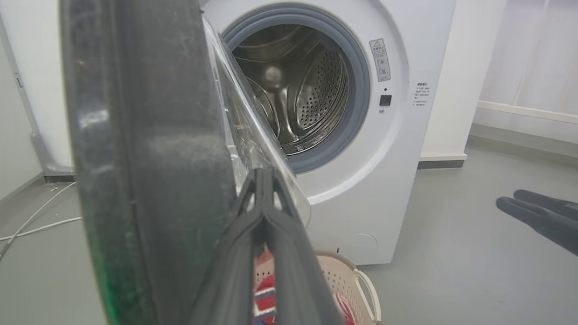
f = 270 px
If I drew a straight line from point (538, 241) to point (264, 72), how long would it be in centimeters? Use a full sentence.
The estimated distance from point (264, 72) to point (538, 241) is 105.2 centimetres.
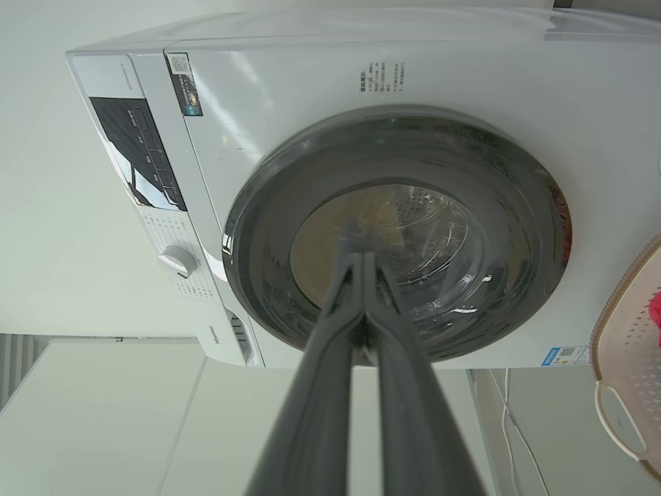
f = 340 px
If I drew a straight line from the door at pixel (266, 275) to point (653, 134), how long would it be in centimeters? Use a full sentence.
The estimated distance from point (653, 134) to the door at pixel (266, 275) is 53.4 centimetres.
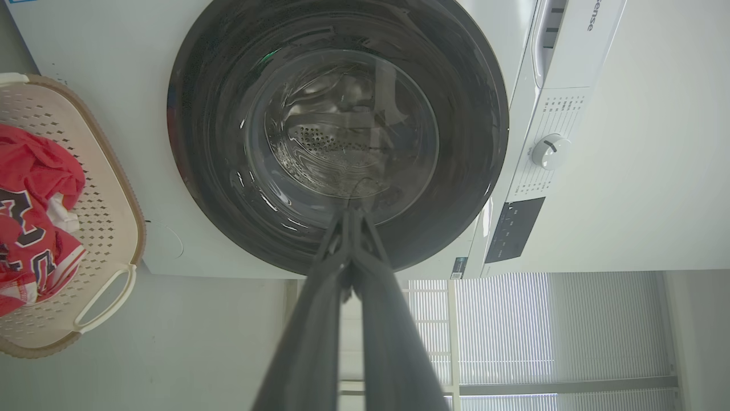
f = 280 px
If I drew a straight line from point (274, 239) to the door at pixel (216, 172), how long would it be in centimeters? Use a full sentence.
The estimated distance from the door at pixel (216, 172) to point (274, 239) is 15.1 centimetres.
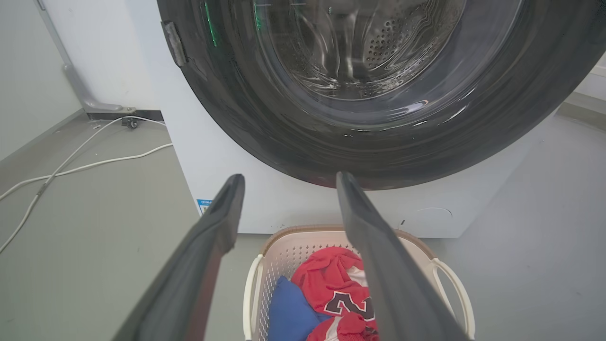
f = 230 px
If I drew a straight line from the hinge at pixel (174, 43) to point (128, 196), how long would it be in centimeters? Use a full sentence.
The estimated distance from point (128, 196) to the hinge at pixel (174, 43) is 60.9 centimetres.
